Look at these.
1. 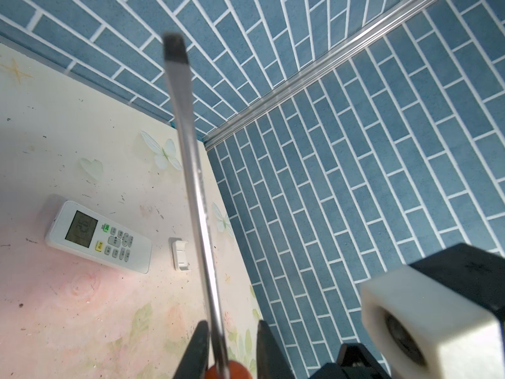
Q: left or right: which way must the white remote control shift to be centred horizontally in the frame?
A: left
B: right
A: B
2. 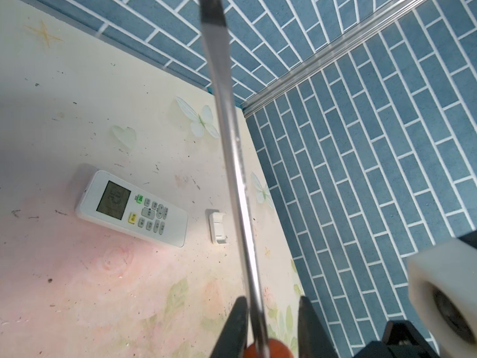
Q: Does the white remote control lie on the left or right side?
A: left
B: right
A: A
